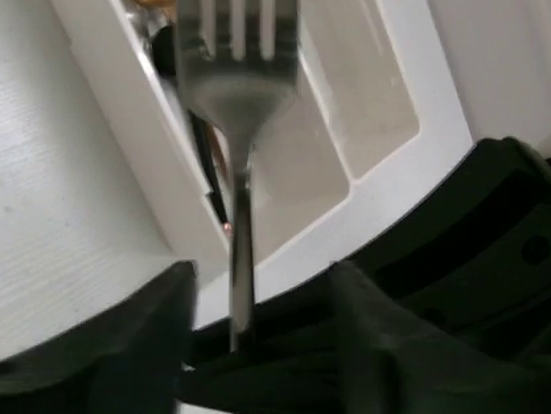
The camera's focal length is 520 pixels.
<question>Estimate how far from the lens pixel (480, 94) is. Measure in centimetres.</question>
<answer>76.9 cm</answer>
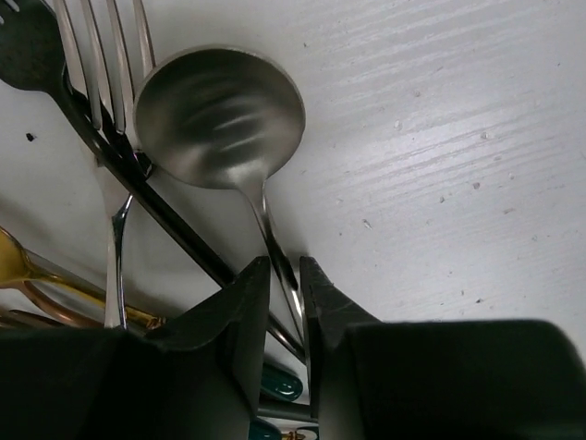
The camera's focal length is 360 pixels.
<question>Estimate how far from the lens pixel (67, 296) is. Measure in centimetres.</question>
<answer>15.4 cm</answer>
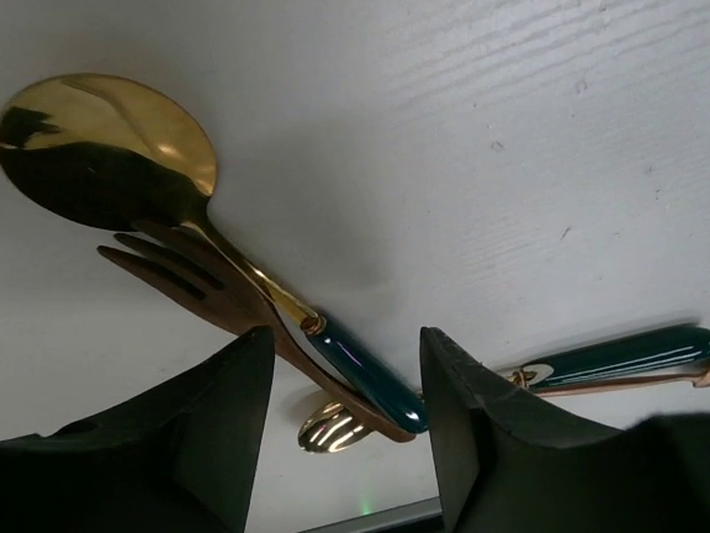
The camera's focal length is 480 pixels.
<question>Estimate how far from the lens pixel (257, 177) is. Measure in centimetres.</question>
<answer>12.4 cm</answer>
